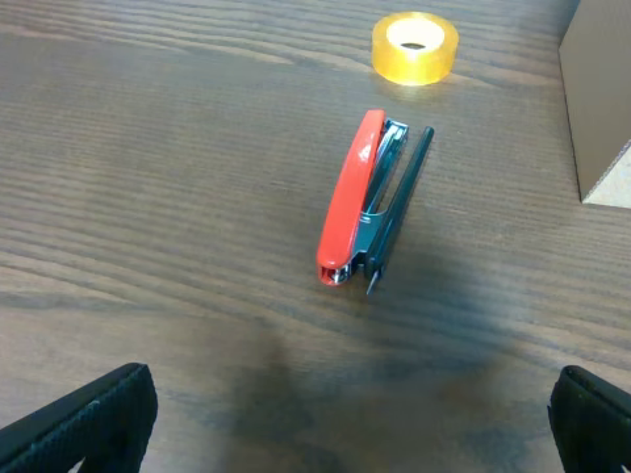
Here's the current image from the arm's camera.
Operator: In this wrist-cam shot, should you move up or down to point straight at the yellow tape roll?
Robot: up
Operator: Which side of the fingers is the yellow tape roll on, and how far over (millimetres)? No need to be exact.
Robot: 44 to the right
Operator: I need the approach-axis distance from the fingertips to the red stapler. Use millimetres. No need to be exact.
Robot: 107
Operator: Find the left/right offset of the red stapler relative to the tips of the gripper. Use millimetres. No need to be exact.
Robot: 5 to the right
